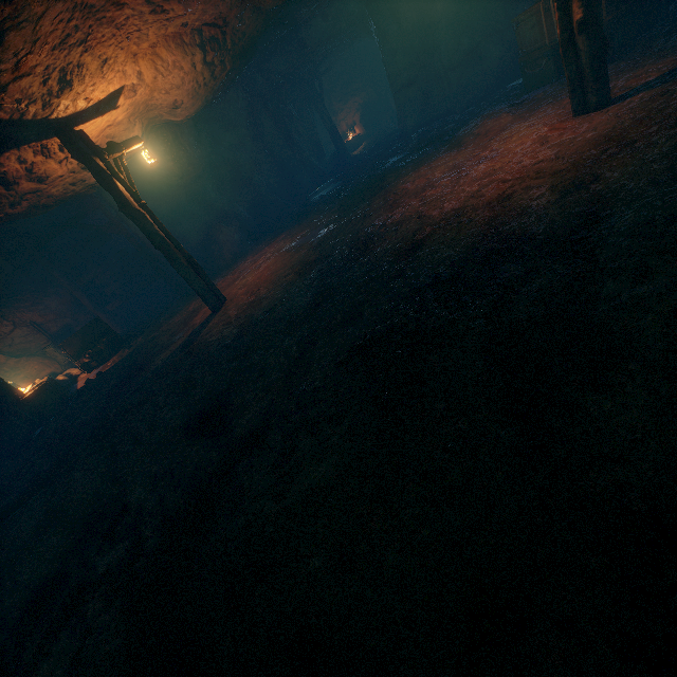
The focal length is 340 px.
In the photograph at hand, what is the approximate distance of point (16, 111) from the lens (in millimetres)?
5598

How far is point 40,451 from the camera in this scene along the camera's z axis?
7.75m

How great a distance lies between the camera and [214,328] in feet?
25.6

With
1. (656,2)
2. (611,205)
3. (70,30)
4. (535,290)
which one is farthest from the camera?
(656,2)

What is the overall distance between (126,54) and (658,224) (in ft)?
31.9

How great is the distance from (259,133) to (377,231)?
40.7 feet

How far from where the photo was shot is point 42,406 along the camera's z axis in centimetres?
957

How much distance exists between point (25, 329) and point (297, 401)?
14.7 metres

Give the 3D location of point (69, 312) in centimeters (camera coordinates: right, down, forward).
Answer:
(-1097, -106, 1380)

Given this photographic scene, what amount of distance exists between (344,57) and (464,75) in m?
11.3

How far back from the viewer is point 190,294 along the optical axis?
12781mm

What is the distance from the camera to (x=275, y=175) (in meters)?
16.8

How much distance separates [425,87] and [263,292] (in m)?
11.3

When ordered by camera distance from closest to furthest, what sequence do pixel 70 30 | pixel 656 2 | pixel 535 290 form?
pixel 535 290 < pixel 70 30 < pixel 656 2

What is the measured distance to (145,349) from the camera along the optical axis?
9.73 metres

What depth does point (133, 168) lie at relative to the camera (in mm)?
12250

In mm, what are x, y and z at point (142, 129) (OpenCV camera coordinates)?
(-5756, -6128, 9930)

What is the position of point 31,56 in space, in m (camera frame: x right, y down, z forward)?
(-4.45, -4.08, 4.90)

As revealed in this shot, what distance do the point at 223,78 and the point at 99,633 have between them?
12.5 metres

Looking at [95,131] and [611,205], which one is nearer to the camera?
[611,205]

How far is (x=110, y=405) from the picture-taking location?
7496 millimetres

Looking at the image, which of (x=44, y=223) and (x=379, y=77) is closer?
(x=44, y=223)

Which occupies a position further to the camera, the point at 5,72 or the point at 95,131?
the point at 95,131
